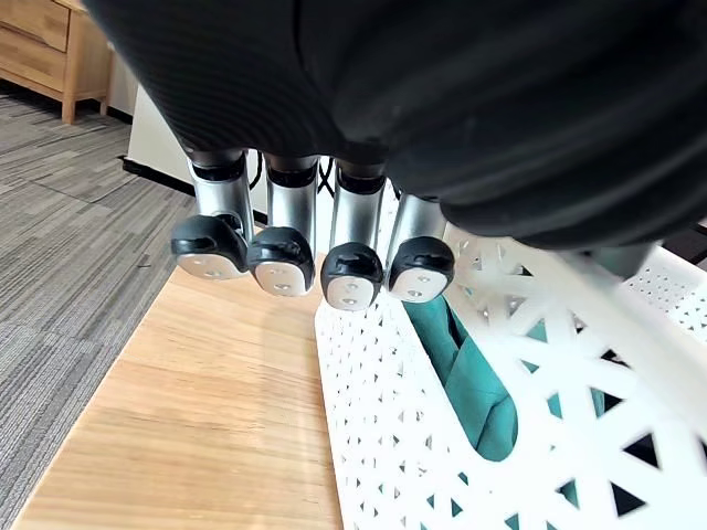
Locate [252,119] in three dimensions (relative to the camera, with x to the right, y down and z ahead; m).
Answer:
(-0.022, -0.032, 0.068)

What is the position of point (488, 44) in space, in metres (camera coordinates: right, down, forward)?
(0.018, -0.033, 0.048)

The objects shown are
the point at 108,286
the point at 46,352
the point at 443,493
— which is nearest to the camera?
the point at 443,493

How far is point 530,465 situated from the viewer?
85mm

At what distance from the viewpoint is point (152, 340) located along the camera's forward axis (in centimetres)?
21.8

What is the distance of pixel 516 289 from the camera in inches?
3.22

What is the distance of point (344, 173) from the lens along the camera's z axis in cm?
9.6

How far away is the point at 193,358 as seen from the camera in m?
0.22

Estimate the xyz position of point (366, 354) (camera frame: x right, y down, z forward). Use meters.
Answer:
(0.002, 0.045, 0.191)

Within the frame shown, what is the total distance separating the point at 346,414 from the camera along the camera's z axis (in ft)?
0.64

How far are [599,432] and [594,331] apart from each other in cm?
1.8

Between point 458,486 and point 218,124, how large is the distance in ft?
0.44

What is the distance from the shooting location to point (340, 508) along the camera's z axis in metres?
0.16

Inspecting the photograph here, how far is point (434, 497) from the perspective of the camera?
0.13 meters

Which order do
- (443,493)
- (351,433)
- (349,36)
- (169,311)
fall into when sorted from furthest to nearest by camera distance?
(169,311)
(351,433)
(443,493)
(349,36)

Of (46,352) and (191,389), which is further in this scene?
(46,352)

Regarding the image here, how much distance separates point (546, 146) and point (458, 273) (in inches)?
2.45

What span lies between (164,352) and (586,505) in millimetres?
225

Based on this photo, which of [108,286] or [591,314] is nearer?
[591,314]

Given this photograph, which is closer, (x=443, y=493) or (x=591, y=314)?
(x=591, y=314)

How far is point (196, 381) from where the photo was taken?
20.5 cm

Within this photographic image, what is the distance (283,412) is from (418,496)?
0.09 m

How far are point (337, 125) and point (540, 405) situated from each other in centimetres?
8.0
